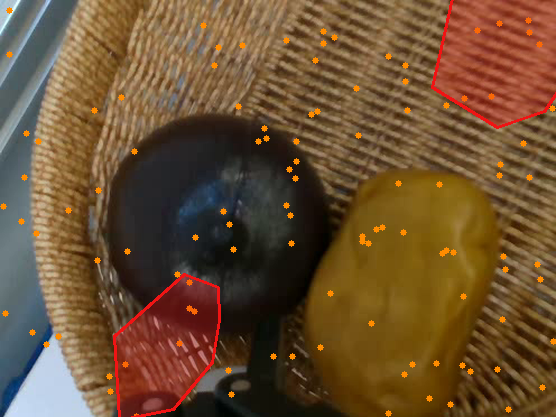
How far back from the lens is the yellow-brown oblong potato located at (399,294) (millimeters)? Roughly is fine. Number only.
219

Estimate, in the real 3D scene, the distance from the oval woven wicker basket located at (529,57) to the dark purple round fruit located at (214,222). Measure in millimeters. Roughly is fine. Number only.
140

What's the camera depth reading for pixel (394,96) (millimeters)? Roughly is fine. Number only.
278

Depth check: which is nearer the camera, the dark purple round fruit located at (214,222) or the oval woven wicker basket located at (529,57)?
dark purple round fruit

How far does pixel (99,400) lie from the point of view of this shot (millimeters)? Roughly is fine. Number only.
228

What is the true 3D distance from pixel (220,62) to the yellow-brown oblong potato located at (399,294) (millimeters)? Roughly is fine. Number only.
134

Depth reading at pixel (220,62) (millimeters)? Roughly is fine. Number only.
294

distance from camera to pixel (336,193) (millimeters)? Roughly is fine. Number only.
280

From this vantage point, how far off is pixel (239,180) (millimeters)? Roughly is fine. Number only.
227

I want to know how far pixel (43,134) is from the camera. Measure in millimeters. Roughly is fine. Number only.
244

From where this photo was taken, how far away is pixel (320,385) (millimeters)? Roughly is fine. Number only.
269

